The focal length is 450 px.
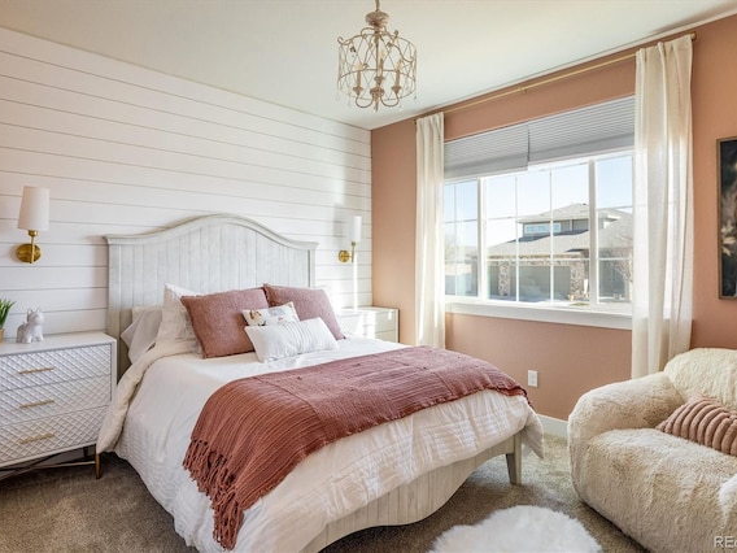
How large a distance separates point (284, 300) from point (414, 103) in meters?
1.99

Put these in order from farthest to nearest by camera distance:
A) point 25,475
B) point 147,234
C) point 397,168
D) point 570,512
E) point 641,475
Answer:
point 397,168, point 147,234, point 25,475, point 570,512, point 641,475

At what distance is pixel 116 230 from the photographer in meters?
3.00

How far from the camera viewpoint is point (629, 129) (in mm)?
2775

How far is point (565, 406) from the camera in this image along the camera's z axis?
309 cm

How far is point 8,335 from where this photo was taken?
2.65m

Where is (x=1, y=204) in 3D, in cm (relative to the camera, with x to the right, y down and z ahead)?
(-210, -41, 263)

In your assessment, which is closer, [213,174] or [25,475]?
[25,475]

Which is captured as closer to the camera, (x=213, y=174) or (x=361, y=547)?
(x=361, y=547)

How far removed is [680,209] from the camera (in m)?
2.49

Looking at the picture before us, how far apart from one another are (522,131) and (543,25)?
2.94 ft

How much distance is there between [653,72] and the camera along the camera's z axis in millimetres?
2577

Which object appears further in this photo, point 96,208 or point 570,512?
point 96,208

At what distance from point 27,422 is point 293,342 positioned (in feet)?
4.52

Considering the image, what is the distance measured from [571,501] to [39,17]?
3.82 metres

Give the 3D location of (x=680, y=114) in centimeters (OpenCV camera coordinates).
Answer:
(179, -92, 250)

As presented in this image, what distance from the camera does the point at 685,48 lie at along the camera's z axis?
2.46 meters

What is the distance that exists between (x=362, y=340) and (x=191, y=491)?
149 centimetres

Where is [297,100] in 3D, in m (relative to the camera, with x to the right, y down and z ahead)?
(-0.58, -1.44, 3.69)

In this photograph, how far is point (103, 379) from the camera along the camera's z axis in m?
2.56

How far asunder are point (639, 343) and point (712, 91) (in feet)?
4.84

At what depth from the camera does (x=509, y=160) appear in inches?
134

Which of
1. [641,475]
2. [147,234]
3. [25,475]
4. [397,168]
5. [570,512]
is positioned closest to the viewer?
[641,475]
